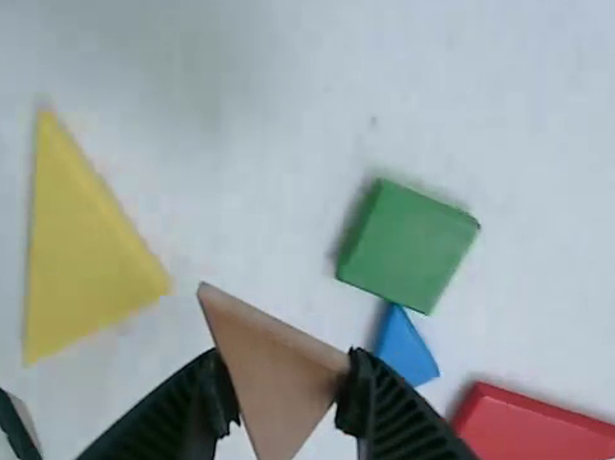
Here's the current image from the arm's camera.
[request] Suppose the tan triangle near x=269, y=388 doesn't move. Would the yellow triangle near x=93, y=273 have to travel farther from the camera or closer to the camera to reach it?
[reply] Closer
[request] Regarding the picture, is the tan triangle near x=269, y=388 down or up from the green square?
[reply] Down
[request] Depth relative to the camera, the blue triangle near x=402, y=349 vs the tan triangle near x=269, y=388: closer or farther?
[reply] Farther
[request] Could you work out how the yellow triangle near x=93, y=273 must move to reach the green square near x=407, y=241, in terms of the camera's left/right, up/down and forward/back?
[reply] 10.5 cm right / 1.0 cm up / 1.4 cm back
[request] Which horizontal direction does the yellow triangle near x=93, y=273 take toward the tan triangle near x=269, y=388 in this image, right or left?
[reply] Right
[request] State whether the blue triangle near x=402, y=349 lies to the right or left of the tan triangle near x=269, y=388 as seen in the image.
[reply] Right
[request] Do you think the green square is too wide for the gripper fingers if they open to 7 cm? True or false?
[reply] False
